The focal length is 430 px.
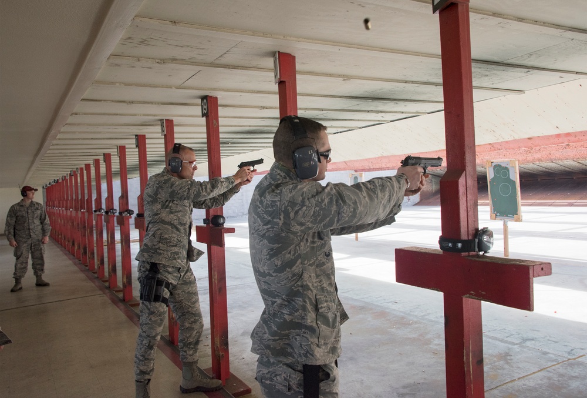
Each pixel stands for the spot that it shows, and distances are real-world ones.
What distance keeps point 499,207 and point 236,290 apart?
5.33 meters

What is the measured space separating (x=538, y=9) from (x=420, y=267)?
1525 mm

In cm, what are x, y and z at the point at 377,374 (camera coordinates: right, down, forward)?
(69, 143, 355)

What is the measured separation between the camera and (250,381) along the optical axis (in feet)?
11.5

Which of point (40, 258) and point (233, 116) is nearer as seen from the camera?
point (233, 116)

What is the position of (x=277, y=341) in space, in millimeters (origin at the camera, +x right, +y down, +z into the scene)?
(-56, 494, 1505)

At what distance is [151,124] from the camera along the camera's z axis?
15.6 feet

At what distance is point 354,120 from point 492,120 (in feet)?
5.26

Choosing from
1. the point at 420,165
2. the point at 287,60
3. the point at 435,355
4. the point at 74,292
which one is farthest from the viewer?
the point at 74,292

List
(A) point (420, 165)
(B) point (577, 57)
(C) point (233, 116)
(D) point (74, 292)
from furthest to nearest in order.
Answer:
(D) point (74, 292), (C) point (233, 116), (B) point (577, 57), (A) point (420, 165)

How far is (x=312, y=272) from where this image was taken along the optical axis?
4.95ft

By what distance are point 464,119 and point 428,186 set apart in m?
23.5

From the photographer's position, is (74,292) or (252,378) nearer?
(252,378)

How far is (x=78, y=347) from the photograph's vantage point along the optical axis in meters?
4.40

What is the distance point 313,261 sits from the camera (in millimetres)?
1520

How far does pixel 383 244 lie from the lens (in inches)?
438

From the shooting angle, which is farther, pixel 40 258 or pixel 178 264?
pixel 40 258

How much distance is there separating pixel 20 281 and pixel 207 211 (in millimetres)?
5603

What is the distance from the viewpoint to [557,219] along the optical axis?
13312 millimetres

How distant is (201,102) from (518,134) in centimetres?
372

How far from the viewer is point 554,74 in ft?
11.9

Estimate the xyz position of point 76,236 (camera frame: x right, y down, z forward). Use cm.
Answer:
(-573, 99, 1143)

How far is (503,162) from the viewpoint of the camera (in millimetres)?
8719
